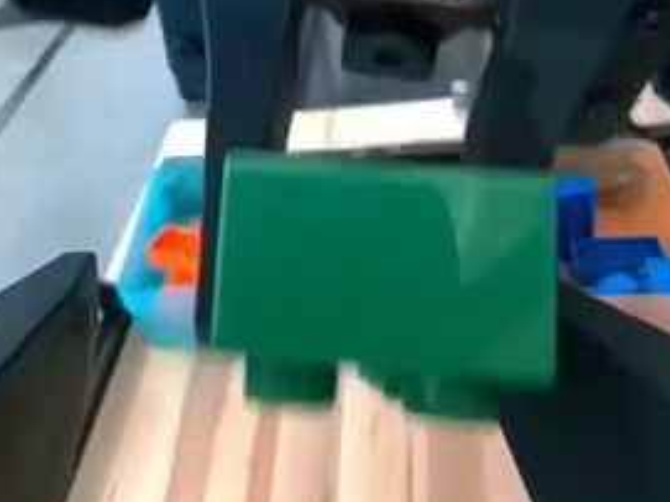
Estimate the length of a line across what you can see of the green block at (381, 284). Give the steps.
Physical size ≈ 3.4 cm
Opposite edges: (217, 271), (555, 299)
Apparent size = √((555 - 217)² + (299 - 271)²) = 339 px
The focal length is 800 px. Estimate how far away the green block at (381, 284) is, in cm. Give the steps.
Distance from the camera = focal length × physical size / apparent size = 800 × 3.4 / 339 = 8.0 cm
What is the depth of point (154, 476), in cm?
55.3
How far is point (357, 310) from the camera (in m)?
0.082
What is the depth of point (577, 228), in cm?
61.9
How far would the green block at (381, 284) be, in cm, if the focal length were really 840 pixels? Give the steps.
Distance from the camera = focal length × physical size / apparent size = 840 × 3.4 / 339 = 8.4 cm
